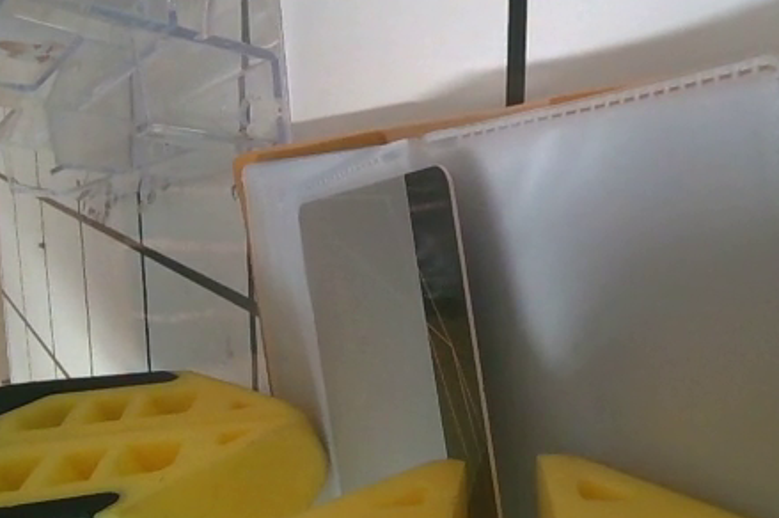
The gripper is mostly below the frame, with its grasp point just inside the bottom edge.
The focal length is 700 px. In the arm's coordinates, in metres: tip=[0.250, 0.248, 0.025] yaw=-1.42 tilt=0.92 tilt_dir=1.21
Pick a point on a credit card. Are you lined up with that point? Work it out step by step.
Credit card: pixel (362, 320)
Spot straight below the gripper: (502, 494)
Offset right in the image: about -0.033 m
Offset up in the image: about 0.020 m
Image right, in the arm's axes = (cos(yaw), sin(yaw)) = (cos(-1.42), sin(-1.42)) = (0.150, -0.989)
Image up, in the arm's axes = (-sin(yaw), cos(yaw)) = (0.989, 0.150)
Move = offset right * image right + offset up * image up = -0.033 * (0.150, -0.989) + 0.020 * (0.989, 0.150) = (0.015, 0.036) m
Target = tip + move = (0.250, 0.248) + (0.015, 0.036) = (0.265, 0.284) m
Length of the move = sqrt(0.015^2 + 0.036^2) = 0.039 m
Lined up (within 0.02 m)? 0.039 >= 0.02, so no
